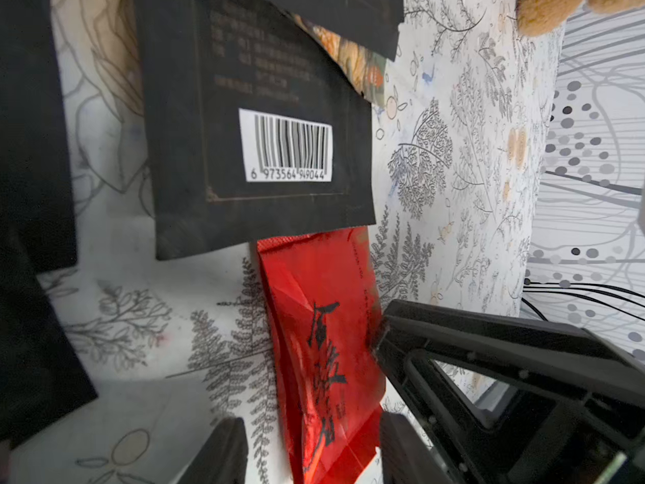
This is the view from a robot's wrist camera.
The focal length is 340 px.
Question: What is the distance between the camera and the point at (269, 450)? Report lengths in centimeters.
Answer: 11.9 centimeters

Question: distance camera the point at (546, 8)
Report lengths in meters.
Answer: 0.271 meters

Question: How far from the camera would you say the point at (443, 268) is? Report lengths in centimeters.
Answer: 23.7 centimeters

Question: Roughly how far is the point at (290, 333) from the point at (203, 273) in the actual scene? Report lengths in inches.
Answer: 1.3 inches

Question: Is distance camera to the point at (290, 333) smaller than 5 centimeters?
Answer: nope

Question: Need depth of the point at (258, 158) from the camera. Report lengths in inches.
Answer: 3.3 inches

